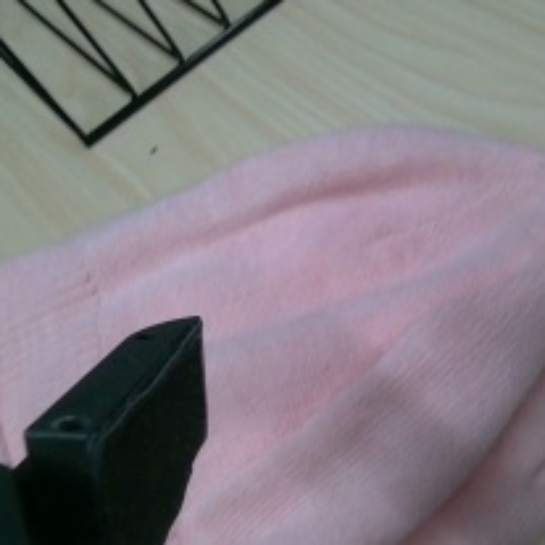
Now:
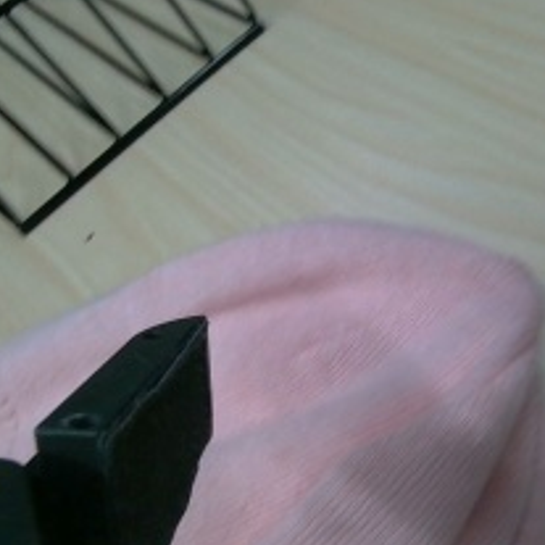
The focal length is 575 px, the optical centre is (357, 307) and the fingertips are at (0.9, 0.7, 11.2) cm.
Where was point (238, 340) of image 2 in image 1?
[317, 228]
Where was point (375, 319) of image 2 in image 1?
[447, 213]
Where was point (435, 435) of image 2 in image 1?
[501, 307]
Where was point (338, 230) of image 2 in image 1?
[413, 133]
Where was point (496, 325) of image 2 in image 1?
out of view
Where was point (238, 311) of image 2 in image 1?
[317, 202]
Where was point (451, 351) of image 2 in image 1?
[520, 237]
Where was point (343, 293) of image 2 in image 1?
[417, 189]
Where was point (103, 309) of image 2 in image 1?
[184, 200]
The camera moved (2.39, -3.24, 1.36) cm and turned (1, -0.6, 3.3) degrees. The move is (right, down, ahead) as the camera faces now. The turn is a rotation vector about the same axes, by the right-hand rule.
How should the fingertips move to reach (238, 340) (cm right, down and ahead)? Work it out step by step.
Same point in image 1: (317, 228)
Lens distortion: small
Without the rotation = (317, 228) rotated by (-1, 0.6, -3.3) degrees = (319, 240)
Disparity in y = 240 - 340 = -100 px
Pixels from centre = 240 - 307 = -67 px
Depth = (focal length * move down - pixels from centre * move ahead) / disparity = (575 * (-3.24) - (-67) * 1.36) / (-100) = (-1863 - (-91.12)) / (-100) = -1771.88 / (-100) = 17.7 cm
Right of the camera = (x - centre x) * depth / focal length = (238 - 357) * 17.7 / 575 = -3.7 cm
Down from the camera = (y - centre y) * depth / focal length = (340 - 307) * 17.7 / 575 = 1.0 cm
Offset = (right, down, depth) - fingertips = (-3.7, 1.0, 17.7) - (0.9, 0.7, 11.2) = (-4.6, 0.3, 6.5) cm
If I closed now, would that point be between the fingertips? no
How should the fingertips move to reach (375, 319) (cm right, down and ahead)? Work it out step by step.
Same point in image 1: (447, 213)
Lens distortion: small
Without the rotation = (447, 213) rotated by (-1, 0.6, -3.3) degrees = (448, 218)
Disparity in y = 218 - 319 = -101 px
Pixels from centre = 218 - 307 = -89 px
Depth = (focal length * move down - pixels from centre * move ahead) / disparity = (575 * (-3.24) - (-89) * 1.36) / (-101) = (-1863 - (-121.04)) / (-101) = -1741.96 / (-101) = 17.2 cm
Right of the camera = (x - centre x) * depth / focal length = (375 - 357) * 17.2 / 575 = 0.5 cm
Down from the camera = (y - centre y) * depth / focal length = (319 - 307) * 17.2 / 575 = 0.4 cm
Offset = (right, down, depth) - fingertips = (0.5, 0.4, 17.2) - (0.9, 0.7, 11.2) = (-0.4, -0.3, 6.0) cm
If I closed now, would that point be between the fingertips? no
